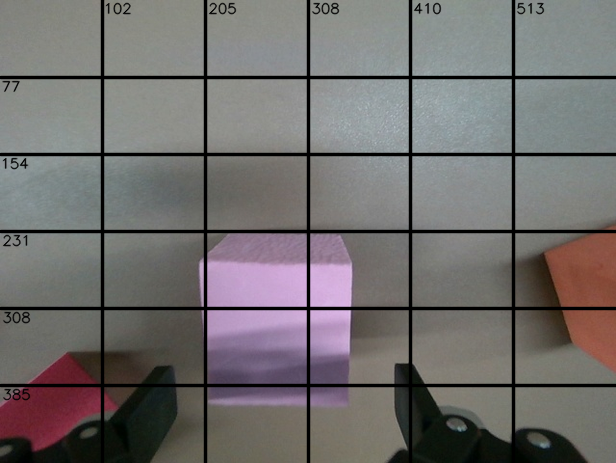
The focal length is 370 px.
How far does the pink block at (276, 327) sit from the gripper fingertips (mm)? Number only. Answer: 28
